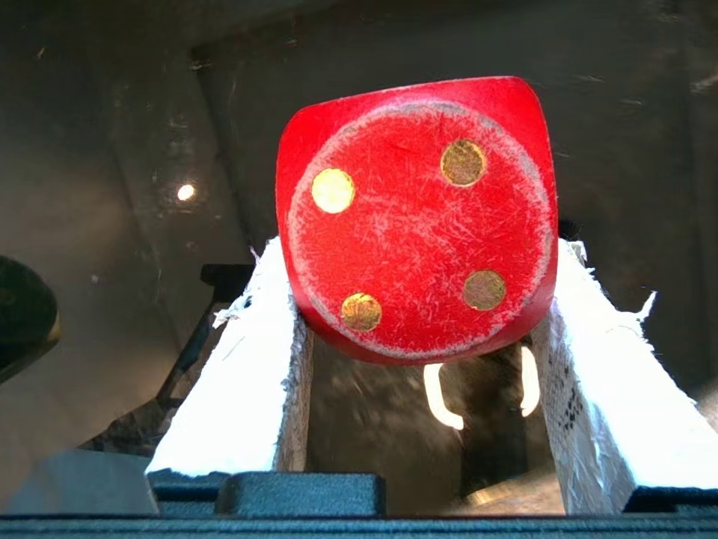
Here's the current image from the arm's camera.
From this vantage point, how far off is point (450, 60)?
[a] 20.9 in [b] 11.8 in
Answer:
[a] 20.9 in
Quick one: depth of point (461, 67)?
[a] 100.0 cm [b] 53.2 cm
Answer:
[b] 53.2 cm
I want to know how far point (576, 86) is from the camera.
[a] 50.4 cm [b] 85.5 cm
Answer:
[a] 50.4 cm
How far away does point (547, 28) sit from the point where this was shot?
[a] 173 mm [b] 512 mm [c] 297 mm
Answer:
[b] 512 mm
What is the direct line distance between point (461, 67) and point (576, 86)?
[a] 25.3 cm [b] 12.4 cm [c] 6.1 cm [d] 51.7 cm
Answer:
[b] 12.4 cm
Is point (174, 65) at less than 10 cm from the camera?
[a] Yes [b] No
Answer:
[b] No
